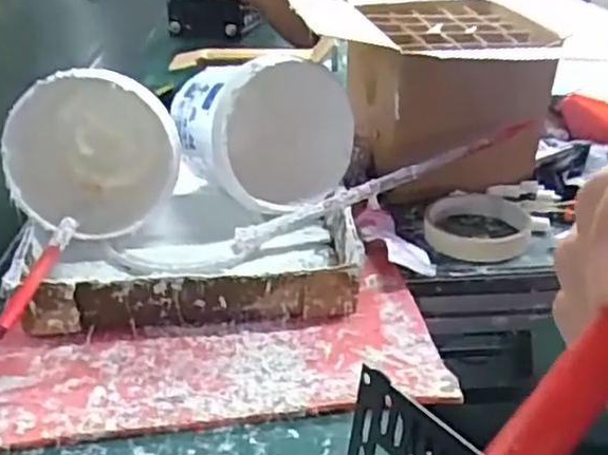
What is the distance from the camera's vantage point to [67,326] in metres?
0.451

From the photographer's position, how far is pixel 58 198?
21.67 inches

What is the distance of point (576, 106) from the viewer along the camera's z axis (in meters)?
0.709

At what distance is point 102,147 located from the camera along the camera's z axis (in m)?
0.629

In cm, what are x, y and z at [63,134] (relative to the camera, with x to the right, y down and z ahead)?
(-20.9, -8.1, 61.0)

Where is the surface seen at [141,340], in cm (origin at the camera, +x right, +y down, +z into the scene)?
(-10.5, 7.3, 45.2)

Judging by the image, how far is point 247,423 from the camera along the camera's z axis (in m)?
0.393

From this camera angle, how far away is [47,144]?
58.6cm

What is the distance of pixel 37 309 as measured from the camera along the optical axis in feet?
1.465

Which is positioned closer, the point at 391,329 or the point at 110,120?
the point at 391,329

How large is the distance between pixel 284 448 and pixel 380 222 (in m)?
0.243

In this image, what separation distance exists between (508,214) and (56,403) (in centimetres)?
39.2

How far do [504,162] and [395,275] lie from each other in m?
0.176

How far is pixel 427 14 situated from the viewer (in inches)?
26.28

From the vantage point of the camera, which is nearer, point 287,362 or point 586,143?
point 287,362

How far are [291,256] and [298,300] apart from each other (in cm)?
8.1

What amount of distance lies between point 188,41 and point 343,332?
3.004 ft

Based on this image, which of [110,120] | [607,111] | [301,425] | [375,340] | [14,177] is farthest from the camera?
[607,111]

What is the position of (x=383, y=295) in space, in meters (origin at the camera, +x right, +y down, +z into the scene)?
(0.056, 0.048, 0.501)

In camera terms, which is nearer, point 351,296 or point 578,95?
point 351,296

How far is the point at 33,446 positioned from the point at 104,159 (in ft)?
1.012

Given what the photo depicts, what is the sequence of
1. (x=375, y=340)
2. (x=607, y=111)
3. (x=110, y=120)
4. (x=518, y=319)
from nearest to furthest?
1. (x=375, y=340)
2. (x=518, y=319)
3. (x=110, y=120)
4. (x=607, y=111)

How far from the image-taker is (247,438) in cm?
38.5
